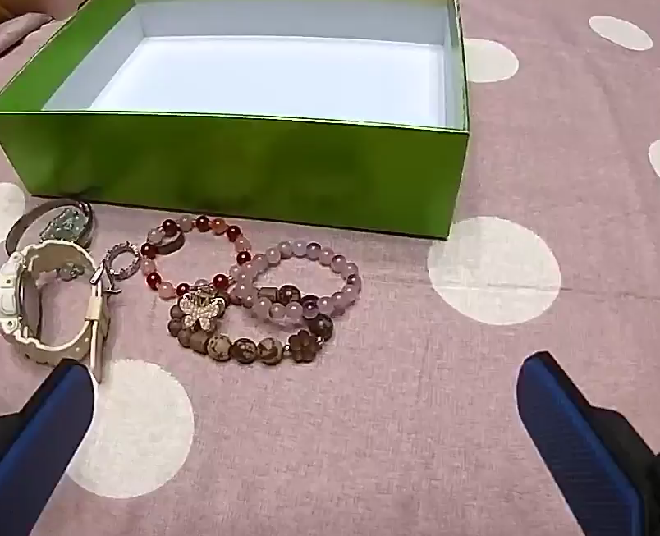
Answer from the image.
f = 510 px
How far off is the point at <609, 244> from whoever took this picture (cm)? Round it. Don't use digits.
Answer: Twenty-six centimetres.
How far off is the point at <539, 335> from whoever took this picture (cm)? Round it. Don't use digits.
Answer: Twenty-three centimetres.
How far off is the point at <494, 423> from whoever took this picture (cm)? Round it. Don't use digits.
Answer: Twenty-one centimetres.
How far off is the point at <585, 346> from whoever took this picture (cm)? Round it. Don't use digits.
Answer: Twenty-two centimetres.
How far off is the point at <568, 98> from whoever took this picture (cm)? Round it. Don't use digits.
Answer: Thirty-four centimetres.
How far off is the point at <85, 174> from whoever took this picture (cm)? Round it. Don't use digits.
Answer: Twenty-seven centimetres.
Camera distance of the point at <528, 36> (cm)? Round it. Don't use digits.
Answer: Thirty-nine centimetres.
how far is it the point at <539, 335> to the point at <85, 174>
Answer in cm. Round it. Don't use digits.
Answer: Twenty-six centimetres.
